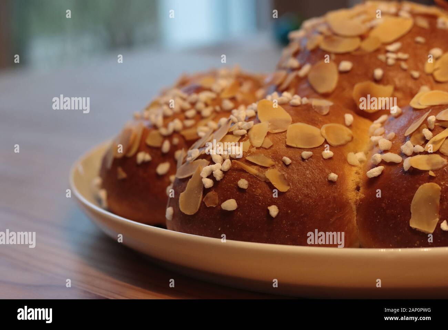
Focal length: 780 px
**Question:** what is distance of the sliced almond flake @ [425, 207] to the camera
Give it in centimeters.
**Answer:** 26.9

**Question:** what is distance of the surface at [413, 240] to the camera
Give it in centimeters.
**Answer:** 27.0

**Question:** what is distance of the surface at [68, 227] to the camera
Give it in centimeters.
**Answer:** 36.1

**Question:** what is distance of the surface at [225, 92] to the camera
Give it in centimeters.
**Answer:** 36.1

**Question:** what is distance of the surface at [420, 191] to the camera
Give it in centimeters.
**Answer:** 27.0

